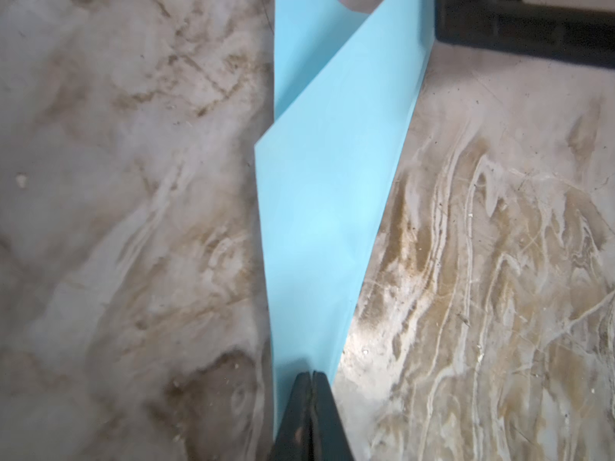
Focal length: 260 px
- the paper at pixel column 329, row 179 depth (millimetres): 101
- end effector centering move for the paper at pixel column 329, row 179 (millimetres; positive means right and down): [+8, -63]
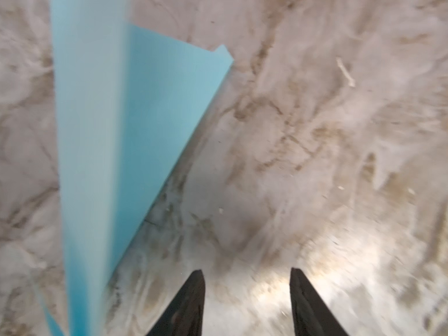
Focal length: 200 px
- the light blue paper plane at pixel column 141, row 124 depth (millimetres): 131
- end effector centering move for the light blue paper plane at pixel column 141, row 124 (millimetres; count right and down as positive): [-69, -56]
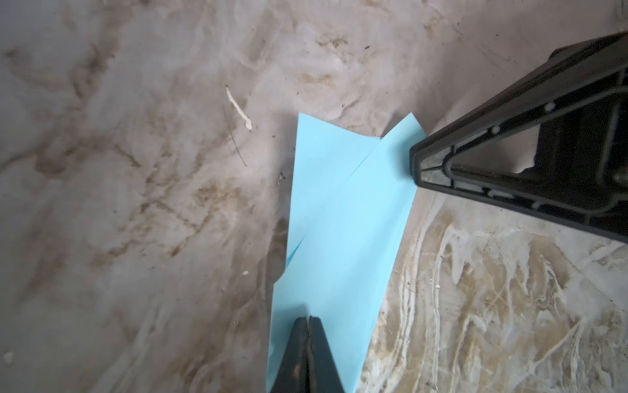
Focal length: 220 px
- the small white scrap at pixel column 238, row 109 depth (millimetres): 95
- end effector centering move for the paper at pixel column 339, row 221 (millimetres; count right and down as positive): [+15, -35]
